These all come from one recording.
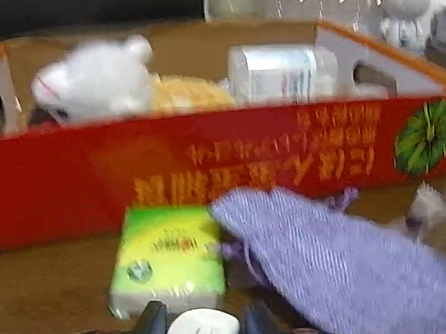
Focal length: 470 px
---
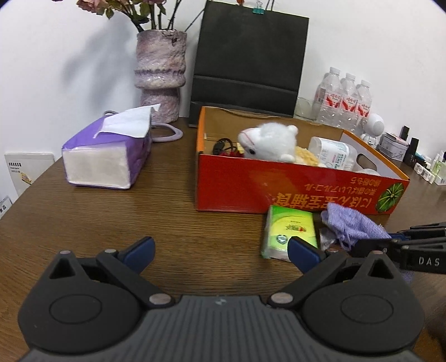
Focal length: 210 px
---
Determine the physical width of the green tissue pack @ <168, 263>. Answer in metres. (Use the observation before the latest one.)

0.050 metres

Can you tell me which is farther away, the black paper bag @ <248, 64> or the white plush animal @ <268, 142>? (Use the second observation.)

The black paper bag

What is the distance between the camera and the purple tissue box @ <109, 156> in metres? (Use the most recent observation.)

0.224 metres

